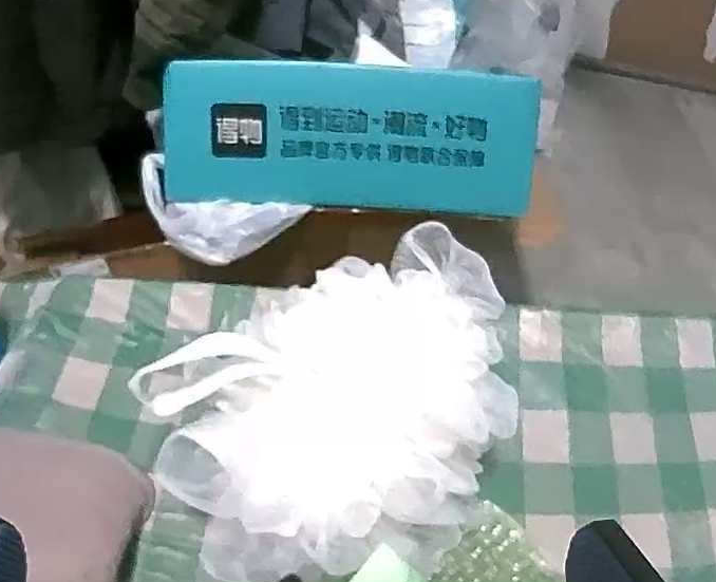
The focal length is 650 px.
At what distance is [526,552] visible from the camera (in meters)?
0.325

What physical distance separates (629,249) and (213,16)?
2.677ft

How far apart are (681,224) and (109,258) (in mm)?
996

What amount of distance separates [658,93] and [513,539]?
4.943 ft

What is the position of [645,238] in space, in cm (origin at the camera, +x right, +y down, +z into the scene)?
(51.9, -10.1, 109.3)

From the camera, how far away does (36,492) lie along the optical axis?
0.976 feet

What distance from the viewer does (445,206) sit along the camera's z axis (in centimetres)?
59.9

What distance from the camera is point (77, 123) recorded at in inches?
25.15

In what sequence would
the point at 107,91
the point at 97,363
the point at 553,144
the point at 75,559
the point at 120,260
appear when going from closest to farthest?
the point at 75,559 → the point at 97,363 → the point at 107,91 → the point at 120,260 → the point at 553,144

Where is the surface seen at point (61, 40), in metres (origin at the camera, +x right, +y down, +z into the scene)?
(-0.298, -0.265, 0.590)

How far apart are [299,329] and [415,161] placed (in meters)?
0.324

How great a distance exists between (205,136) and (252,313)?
0.748 ft

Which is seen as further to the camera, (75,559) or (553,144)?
(553,144)

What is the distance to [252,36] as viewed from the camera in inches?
22.78

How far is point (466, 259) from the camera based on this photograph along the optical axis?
325 mm

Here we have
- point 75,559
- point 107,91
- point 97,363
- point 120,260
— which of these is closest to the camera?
point 75,559

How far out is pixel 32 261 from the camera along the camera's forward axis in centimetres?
86.5

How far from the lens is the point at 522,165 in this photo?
0.582 metres

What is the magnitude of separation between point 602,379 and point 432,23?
35.7 cm

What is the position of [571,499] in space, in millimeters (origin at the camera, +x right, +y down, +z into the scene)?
(127, 118, 353)

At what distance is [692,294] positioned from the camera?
39.19 inches

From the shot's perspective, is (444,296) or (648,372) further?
(648,372)
